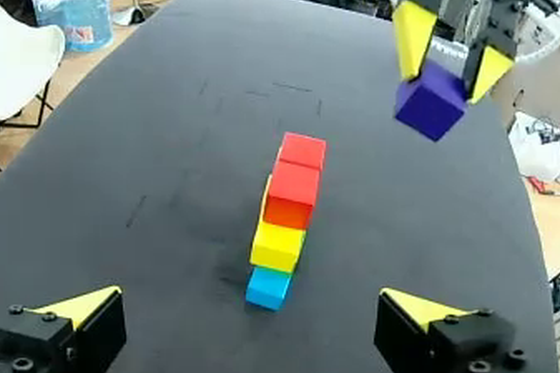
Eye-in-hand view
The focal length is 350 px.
> If the image were flipped only top to bottom, which side of the red cube located at 293,184 would the purple cube located at 429,100 be on, left or right?
Right.
> Sweeping a ruler's edge top-to-bottom across the picture, which object does it meet first, the blue cube located at 268,287 or the red cube located at 293,184?
The red cube.
> Is pulling the red cube located at 293,184 to the left in the photo a way to move it away from the purple cube located at 429,100?
Yes.
> Suppose a radar at the camera lens pinged once. Would the echo off the blue cube located at 268,287 arrive before the echo off the purple cube located at 429,100?
No.
> Sweeping upward from the bottom border of the picture, would the blue cube located at 268,287 be reached before the red cube located at 293,184?
Yes.
> If this were one lens of a stereo pair, which would show the larger disparity between left and right images: the blue cube located at 268,287 or the purple cube located at 429,100?
The purple cube.
